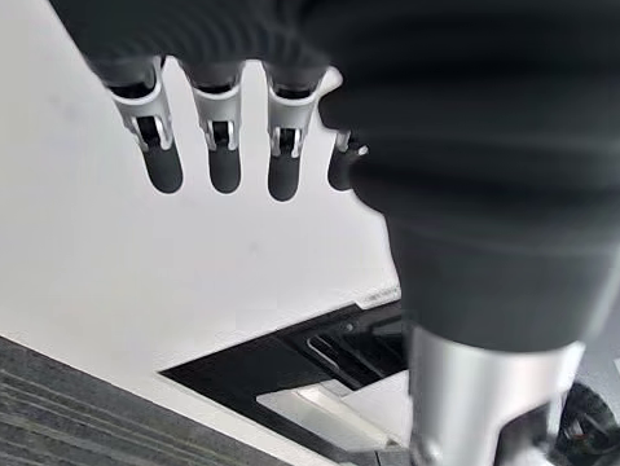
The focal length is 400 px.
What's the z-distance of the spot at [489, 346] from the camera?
0.08 m.
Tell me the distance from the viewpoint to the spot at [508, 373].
0.08 m.
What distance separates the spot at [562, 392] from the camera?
0.09 m.
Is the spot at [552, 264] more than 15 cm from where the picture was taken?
No.
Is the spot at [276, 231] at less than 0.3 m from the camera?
No.
